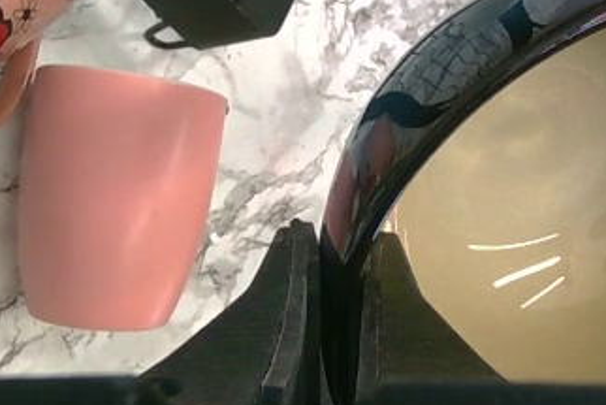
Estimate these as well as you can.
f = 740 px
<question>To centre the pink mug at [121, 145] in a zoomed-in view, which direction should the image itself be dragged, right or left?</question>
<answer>right</answer>
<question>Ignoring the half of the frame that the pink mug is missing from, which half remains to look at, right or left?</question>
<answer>left</answer>
